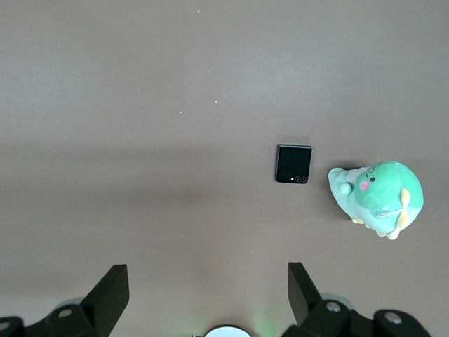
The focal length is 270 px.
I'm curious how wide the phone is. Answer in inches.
Just about 3.0 in.
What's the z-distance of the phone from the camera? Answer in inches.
That's 23.4 in.
